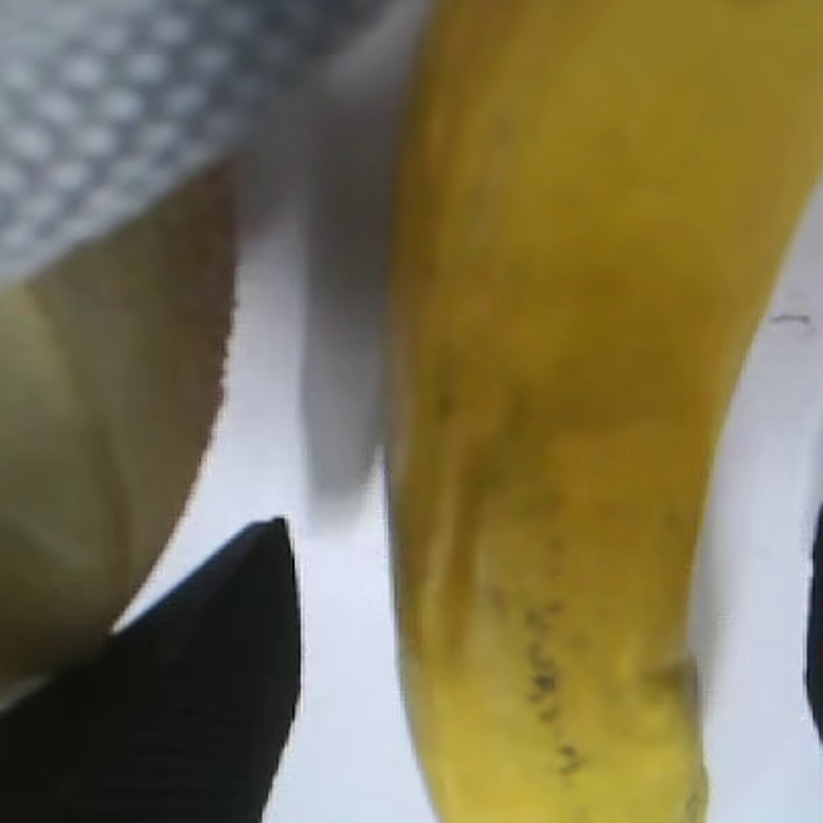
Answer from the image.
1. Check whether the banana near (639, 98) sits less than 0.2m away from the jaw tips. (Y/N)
Y
